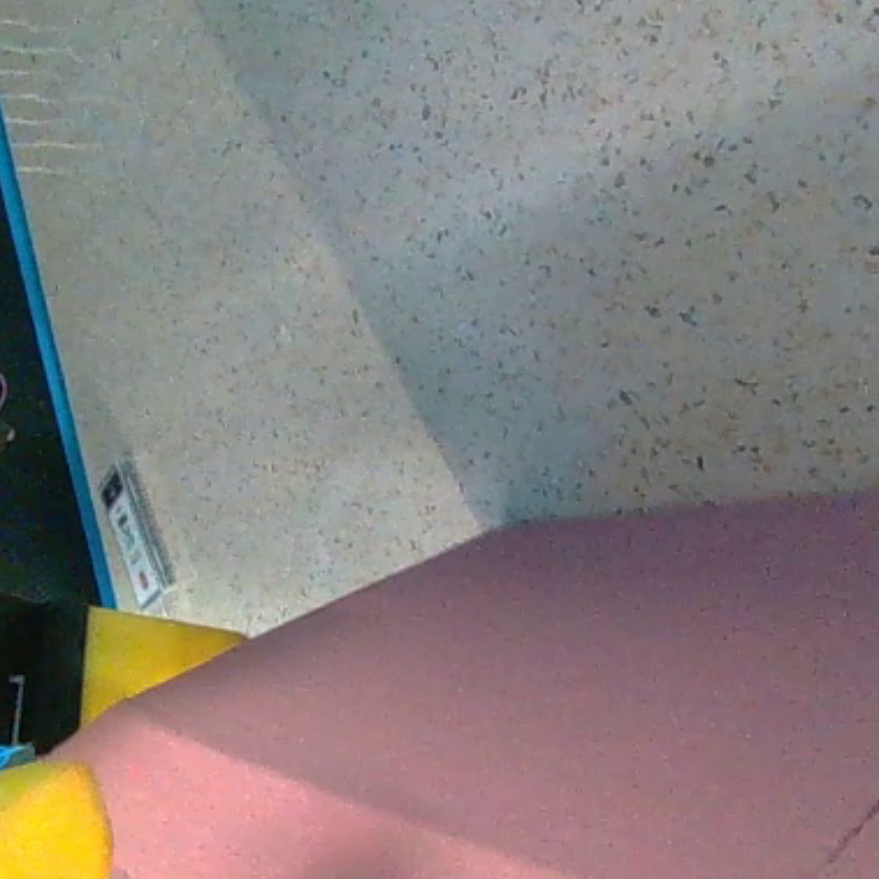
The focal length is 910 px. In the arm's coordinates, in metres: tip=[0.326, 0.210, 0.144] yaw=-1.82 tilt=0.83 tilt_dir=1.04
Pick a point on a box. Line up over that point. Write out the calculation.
Box: at (655, 692)
Where the gripper would land: (653, 748)
Error right in the image ≈ -0.013 m
Error up in the image ≈ -0.004 m
Image right, in the arm's axes = (cos(yaw), sin(yaw)) = (cos(-1.82), sin(-1.82)) = (-0.247, -0.969)
Image up, in the arm's axes = (-sin(yaw), cos(yaw)) = (0.969, -0.247)
Move = error right · image right + error up · image up = -0.013 · (-0.247, -0.969) + (-0.004) · (0.969, -0.247) = (-0.001, 0.014) m
Goal = tip + move = (0.326, 0.210) + (-0.001, 0.014) = (0.325, 0.224) m
Distance to move = √((-0.001)² + 0.014²) = 0.014 m
Lined up to begin with (within 0.02 m)? 0.014 < 0.02, so yes
